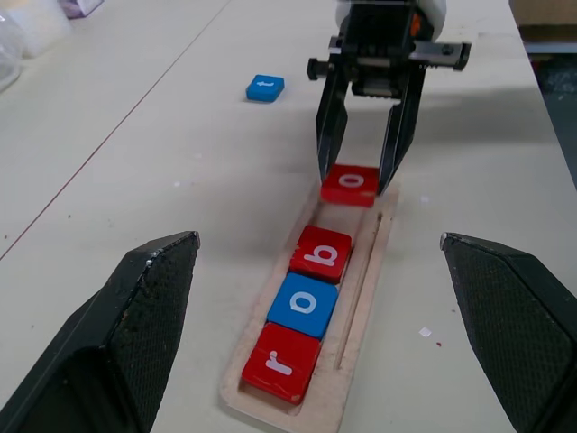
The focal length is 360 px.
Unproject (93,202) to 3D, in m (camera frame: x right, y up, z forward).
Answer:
(-0.144, 0.013, 0.259)

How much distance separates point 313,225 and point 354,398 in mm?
102

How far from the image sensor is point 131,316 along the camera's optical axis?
0.204ft

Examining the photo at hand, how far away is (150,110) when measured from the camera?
1.093 ft

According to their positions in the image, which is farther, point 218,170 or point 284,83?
point 284,83

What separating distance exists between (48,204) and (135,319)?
0.252 m

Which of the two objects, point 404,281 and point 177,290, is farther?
point 404,281

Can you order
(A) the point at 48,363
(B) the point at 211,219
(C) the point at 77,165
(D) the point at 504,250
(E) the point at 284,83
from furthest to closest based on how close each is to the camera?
(E) the point at 284,83 → (C) the point at 77,165 → (B) the point at 211,219 → (D) the point at 504,250 → (A) the point at 48,363

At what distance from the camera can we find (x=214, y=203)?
0.811 ft

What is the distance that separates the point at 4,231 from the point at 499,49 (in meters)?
0.466

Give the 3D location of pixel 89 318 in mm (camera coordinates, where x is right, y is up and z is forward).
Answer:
(-34, -17, 60)

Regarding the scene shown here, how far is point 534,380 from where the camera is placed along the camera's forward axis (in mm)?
64

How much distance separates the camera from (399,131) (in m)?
0.198

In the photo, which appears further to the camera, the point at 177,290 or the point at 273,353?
the point at 273,353

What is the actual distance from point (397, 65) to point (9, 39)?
44.0cm

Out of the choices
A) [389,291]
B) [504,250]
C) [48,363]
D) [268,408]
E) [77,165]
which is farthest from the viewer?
[77,165]

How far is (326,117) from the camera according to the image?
0.214m

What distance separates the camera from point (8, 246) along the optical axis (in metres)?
0.238

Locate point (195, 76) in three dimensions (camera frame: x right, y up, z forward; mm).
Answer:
(-97, 151, 368)

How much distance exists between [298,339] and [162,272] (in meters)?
0.115

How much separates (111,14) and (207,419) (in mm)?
576

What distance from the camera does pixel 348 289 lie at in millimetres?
194

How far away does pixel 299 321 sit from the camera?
18.1cm
